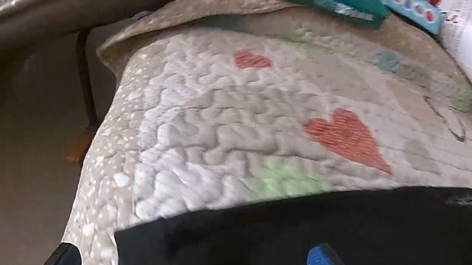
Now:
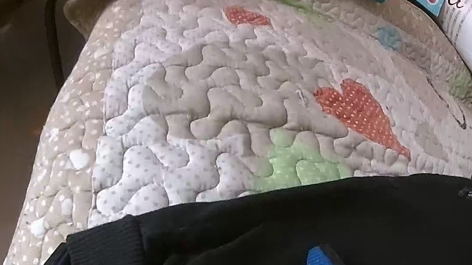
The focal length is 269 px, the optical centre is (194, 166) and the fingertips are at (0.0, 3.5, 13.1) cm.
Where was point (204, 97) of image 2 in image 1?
[214, 133]
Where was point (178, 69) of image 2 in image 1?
[195, 111]
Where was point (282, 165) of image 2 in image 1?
[274, 183]
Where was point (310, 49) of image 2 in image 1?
[305, 85]
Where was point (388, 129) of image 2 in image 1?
[373, 150]
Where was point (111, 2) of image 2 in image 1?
[138, 48]
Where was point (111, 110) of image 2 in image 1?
[144, 144]
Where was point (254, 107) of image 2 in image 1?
[253, 139]
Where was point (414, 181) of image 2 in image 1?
[400, 192]
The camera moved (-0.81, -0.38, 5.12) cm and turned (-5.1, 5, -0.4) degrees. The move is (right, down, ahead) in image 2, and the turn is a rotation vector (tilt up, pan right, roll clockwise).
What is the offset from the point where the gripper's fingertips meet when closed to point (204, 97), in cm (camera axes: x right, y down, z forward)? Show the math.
Same point in image 1: (214, 133)
Lens distortion: small
With the camera's turn undone = (214, 133) rotated by (5.1, -5, 0.4) degrees = (191, 109)
Disparity in x = 191 - 204 = -13 px
Pixels from centre = 191 - 194 = -3 px
Depth = (focal length * move right - pixels from centre * move ahead) / disparity = (269 * (-0.81) - (-3) * 5.12) / (-13) = (-217.89 - (-15.36)) / (-13) = -202.53 / (-13) = 15.6 cm
Right of the camera = (x - centre x) * depth / focal length = (204 - 194) * 15.6 / 269 = 0.6 cm
Down from the camera = (y - centre y) * depth / focal length = (97 - 166) * 15.6 / 269 = -4.0 cm
Offset = (right, down, depth) - fingertips = (0.6, -4.0, 15.6) - (0.0, 3.5, 13.1) = (0.6, -7.5, 2.5) cm
Between the fingers? no
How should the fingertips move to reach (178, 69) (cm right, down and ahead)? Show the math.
Same point in image 1: (195, 111)
Lens distortion: too large to triangulate
Depth by eye ~ 16.1 cm
Right of the camera ~ -1.0 cm
Down from the camera ~ -6.1 cm
Offset = (right, down, depth) - fingertips = (-1.0, -6.1, 16.1) - (0.0, 3.5, 13.1) = (-1.0, -9.6, 3.0) cm
Between the fingers? no
